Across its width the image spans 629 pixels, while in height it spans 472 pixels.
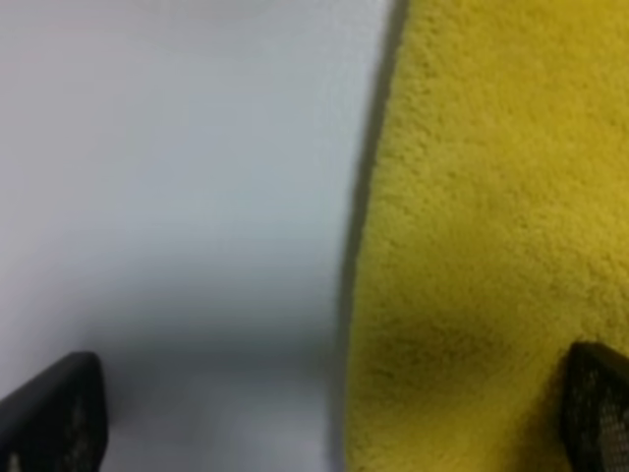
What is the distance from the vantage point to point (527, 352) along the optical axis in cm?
11.2

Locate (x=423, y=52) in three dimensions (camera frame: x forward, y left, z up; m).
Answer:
(0.099, -0.018, 0.030)

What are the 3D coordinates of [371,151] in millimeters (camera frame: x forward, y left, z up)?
(108, -10, 15)

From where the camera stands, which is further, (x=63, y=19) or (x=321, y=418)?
(x=321, y=418)

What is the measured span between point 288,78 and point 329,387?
0.203 feet

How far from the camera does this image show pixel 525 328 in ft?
0.36

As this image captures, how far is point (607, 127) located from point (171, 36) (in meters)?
0.08

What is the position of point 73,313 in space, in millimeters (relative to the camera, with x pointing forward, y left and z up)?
(117, 47, -15)

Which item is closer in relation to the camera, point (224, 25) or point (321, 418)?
point (224, 25)

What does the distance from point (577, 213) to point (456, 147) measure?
25 mm

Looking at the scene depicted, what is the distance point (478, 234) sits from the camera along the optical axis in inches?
4.21

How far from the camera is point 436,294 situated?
108 millimetres

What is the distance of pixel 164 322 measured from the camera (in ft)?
0.39

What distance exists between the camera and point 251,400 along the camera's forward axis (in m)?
0.12

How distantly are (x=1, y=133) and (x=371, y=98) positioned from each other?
0.07m

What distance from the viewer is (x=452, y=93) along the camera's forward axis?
10.0 cm

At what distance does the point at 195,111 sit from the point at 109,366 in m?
0.05

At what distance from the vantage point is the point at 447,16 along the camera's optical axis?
97 millimetres

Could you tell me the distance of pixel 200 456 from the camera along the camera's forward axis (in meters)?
0.13

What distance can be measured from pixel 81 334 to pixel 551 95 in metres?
0.10
